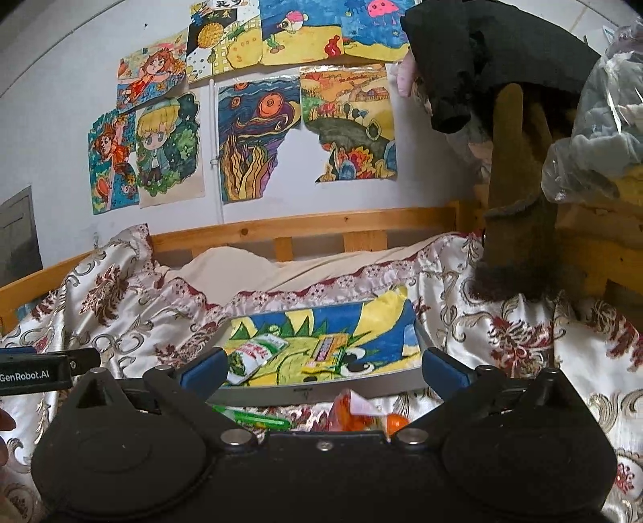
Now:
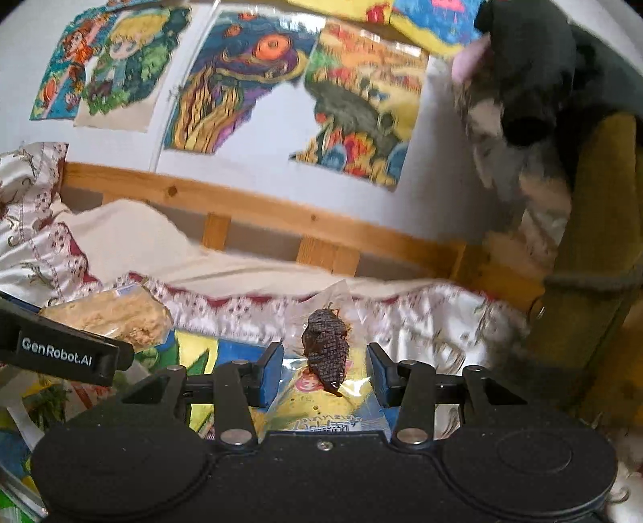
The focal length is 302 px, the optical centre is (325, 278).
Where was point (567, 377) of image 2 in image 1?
[516, 271]
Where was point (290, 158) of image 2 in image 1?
[316, 182]
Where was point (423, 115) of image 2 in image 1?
[397, 114]
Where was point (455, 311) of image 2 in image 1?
[451, 251]
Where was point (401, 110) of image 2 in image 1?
[380, 117]
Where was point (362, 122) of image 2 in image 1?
[356, 138]
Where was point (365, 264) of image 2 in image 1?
[392, 238]
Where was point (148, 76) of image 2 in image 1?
[187, 155]
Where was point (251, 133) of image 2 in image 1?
[282, 173]
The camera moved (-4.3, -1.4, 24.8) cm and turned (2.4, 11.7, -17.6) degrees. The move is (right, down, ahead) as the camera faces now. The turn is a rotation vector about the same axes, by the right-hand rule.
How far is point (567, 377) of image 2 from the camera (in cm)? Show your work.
In image 1: (516, 271)
Lens distortion: too large to triangulate
Depth by eye ≈ 22.3 cm
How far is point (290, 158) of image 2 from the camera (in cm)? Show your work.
In image 1: (316, 182)
Lens distortion: too large to triangulate
Depth by eye ≈ 59.4 cm
